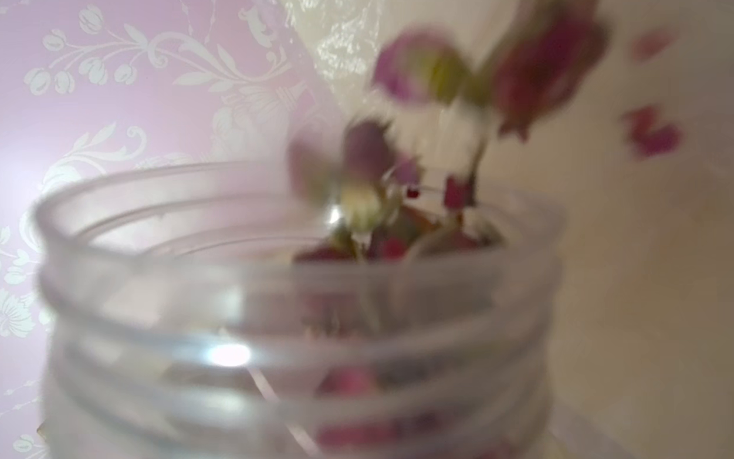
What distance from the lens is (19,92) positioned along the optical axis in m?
0.339

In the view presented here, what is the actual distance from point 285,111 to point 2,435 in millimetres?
446

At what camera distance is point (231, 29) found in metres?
0.393

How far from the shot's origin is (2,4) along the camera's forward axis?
33.0cm

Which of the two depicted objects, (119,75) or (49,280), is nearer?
(49,280)

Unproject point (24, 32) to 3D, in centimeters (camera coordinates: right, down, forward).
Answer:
(-32.7, -17.8, 33.7)

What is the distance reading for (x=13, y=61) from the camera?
0.336 m

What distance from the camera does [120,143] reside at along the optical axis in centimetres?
36.9

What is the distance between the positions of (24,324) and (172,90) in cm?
27.5

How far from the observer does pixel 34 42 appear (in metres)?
0.340

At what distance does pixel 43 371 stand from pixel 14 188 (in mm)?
182

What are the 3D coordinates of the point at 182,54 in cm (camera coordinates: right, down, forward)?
(-18.6, -16.5, 38.1)

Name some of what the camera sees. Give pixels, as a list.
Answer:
- clear jar (288, 364)

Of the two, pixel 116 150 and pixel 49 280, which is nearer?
pixel 49 280

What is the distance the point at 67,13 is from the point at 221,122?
0.562 ft

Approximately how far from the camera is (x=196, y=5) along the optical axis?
38.2 cm

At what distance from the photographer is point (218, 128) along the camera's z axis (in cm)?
39.7
